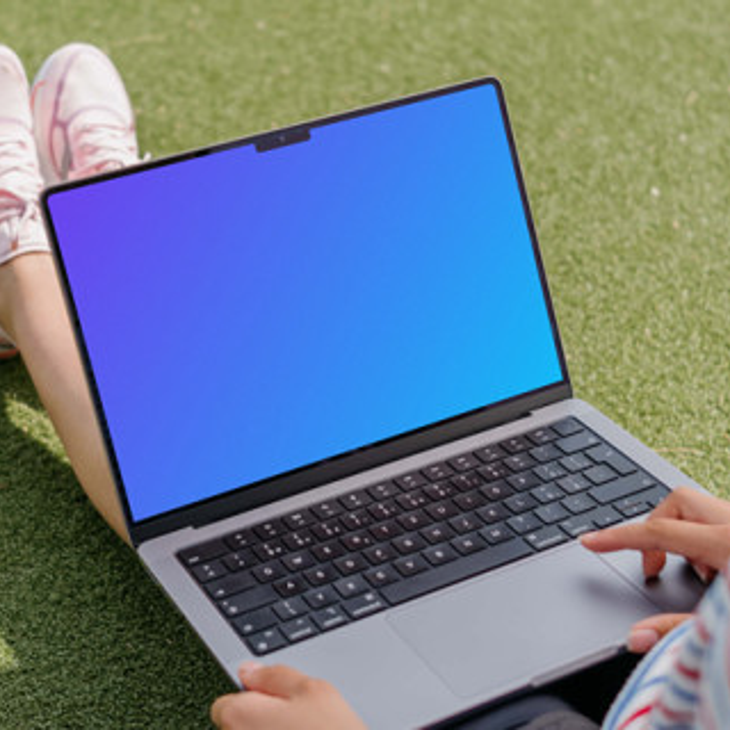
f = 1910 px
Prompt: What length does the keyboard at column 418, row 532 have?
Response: 27.1 cm.

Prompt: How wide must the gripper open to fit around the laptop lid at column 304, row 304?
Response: 29.4 cm, roughly.

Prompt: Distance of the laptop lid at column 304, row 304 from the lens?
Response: Its depth is about 120.4 cm.

